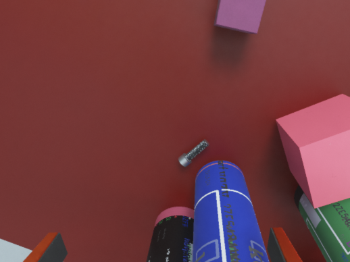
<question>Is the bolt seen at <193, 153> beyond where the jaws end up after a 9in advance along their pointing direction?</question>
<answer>No.</answer>
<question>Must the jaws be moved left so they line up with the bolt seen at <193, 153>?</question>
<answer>No.</answer>
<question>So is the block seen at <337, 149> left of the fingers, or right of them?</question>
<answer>right</answer>
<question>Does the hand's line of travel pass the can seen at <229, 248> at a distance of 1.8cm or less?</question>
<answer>No.</answer>
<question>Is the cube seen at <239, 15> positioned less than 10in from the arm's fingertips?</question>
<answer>Yes.</answer>
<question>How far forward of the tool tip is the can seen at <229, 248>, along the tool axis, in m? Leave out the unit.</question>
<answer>0.012</answer>
